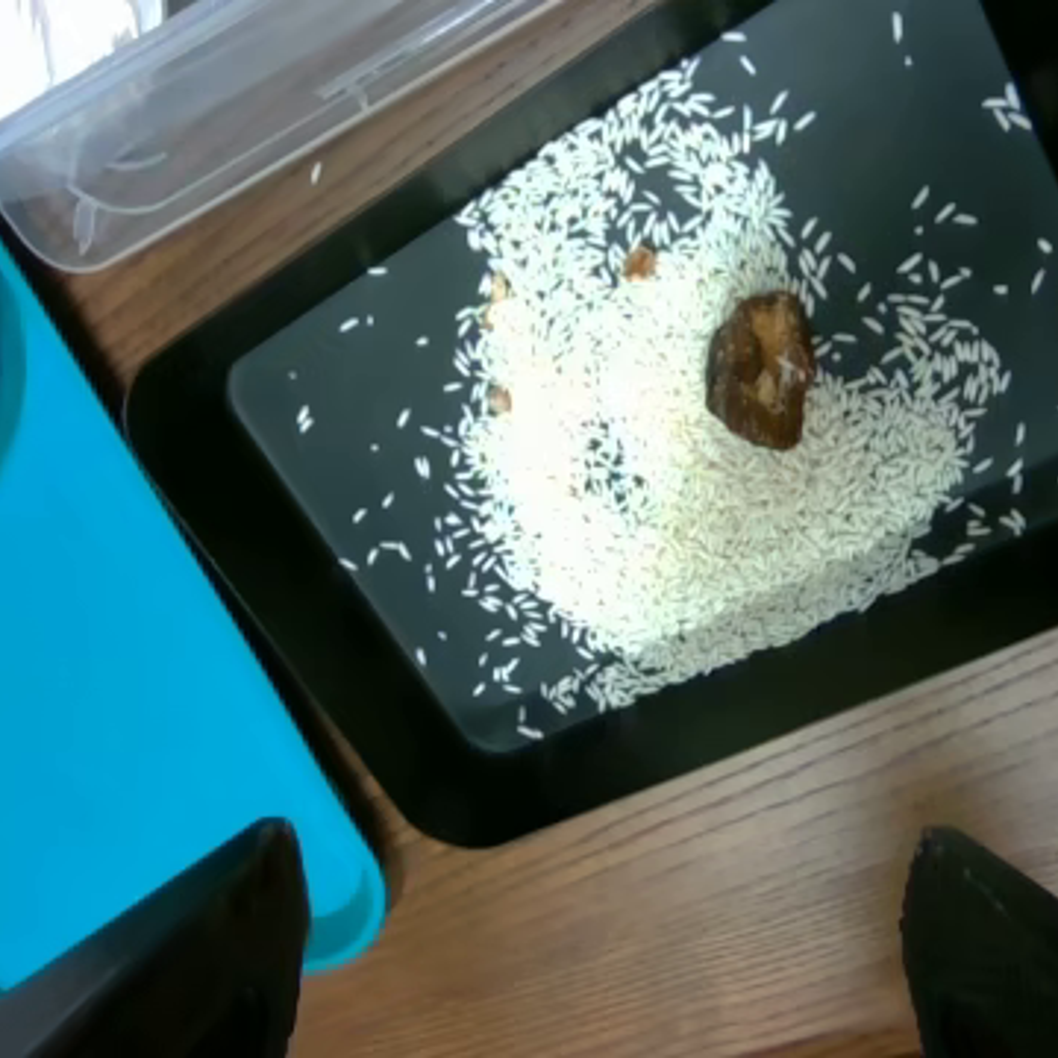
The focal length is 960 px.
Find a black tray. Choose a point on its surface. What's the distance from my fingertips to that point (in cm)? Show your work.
Where the fingertips would meet: pixel (597, 875), depth ≈ 9.5 cm
Black tray: pixel (480, 783), depth ≈ 34.1 cm
Forward = object depth − fingertip depth = 34.1 − 9.5 = 24.6 cm
Right of the fingertips ≈ -4.3 cm
Down from the fingertips ≈ 5.7 cm
Straight-line distance = √(forward² + right² + down²) = √(24.6² + (-4.3)² + 5.7²) = 25.6 cm
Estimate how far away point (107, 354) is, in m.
0.317
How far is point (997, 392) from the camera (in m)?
0.272
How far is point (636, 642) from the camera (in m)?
0.321
